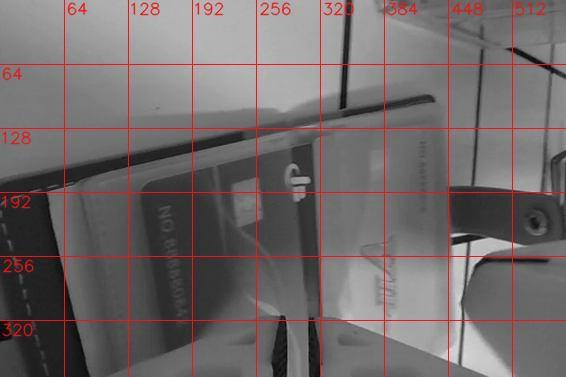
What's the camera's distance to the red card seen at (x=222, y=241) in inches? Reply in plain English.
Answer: From the viewpoint of this photo, the red card seen at (x=222, y=241) is 3.9 inches away.
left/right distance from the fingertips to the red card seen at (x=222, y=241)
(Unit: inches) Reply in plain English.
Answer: The lateral shift required before the jaws line up with the red card seen at (x=222, y=241) is 0.7 inches left.
